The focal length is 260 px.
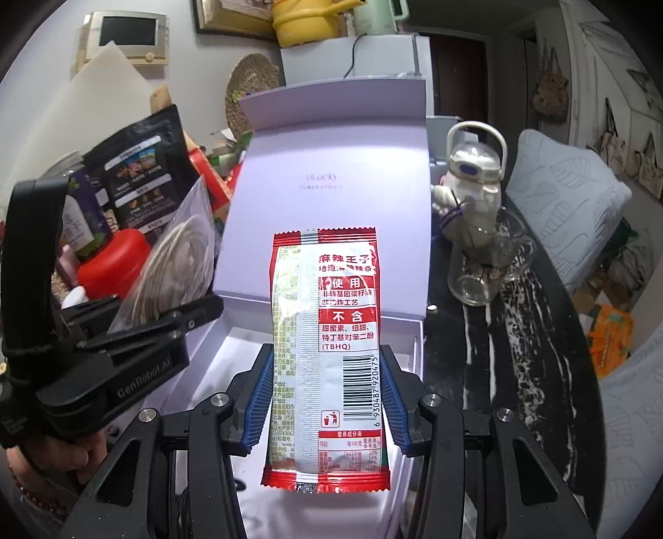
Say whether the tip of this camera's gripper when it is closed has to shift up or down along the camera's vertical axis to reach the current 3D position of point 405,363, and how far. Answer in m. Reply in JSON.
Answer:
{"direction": "down", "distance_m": 0.045}

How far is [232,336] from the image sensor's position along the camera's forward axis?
28.9 cm

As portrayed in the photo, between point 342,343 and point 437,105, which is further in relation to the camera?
point 437,105

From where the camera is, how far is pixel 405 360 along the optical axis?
240 millimetres

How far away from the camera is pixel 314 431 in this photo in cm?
9.7

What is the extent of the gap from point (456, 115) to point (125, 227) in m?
3.86

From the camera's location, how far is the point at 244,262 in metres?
0.26

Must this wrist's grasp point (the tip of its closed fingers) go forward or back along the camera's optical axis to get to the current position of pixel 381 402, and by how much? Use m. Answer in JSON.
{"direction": "back", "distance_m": 0.029}

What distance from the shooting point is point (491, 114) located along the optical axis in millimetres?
2319

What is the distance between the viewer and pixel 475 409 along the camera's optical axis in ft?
0.63

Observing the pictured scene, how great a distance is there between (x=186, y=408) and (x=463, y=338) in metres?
0.31

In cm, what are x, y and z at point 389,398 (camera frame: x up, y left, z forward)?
(-4.4, -2.4, 8.9)

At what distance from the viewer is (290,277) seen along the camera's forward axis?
0.13 meters

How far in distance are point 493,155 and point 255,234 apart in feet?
1.13

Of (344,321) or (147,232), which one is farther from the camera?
(147,232)

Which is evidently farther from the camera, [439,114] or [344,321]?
[439,114]

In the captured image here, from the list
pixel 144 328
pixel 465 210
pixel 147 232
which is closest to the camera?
pixel 144 328

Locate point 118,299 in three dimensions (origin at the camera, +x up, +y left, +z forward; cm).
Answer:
(-1.3, 16.2, 14.9)

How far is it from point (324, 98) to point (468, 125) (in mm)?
208

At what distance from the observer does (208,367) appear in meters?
0.26

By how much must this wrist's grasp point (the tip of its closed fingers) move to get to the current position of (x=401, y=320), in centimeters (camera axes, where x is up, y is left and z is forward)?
(0.4, -6.4, 8.5)

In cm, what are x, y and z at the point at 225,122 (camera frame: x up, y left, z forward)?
(46.2, 29.3, 58.9)

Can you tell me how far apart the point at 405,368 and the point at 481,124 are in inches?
13.33

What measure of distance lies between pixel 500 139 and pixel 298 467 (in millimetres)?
410

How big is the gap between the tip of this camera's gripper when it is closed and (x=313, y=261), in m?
0.05

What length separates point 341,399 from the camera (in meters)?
0.10

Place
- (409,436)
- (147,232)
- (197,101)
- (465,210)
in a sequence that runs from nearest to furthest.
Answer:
(409,436), (147,232), (465,210), (197,101)
